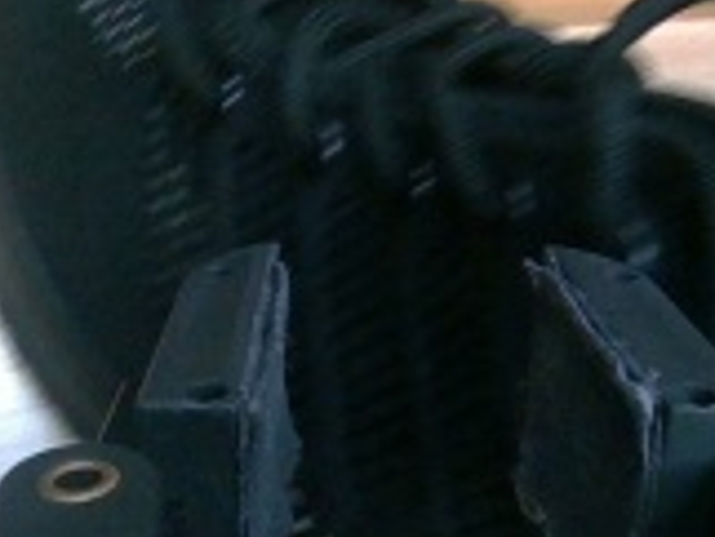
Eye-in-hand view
extra depth of the point at (299, 2) over the point at (659, 512) (centimetres): 8.8
the point at (304, 454) z-depth (centimetres): 14.0
the point at (526, 215) z-depth (centimetres): 10.7
the point at (86, 259) camera depth (centimetres): 17.1
dist the point at (659, 512) to the point at (304, 454) (centimetres): 7.1
the point at (202, 237) depth (centimetres): 15.7
distance camera to the point at (370, 308) (centimetres): 14.0
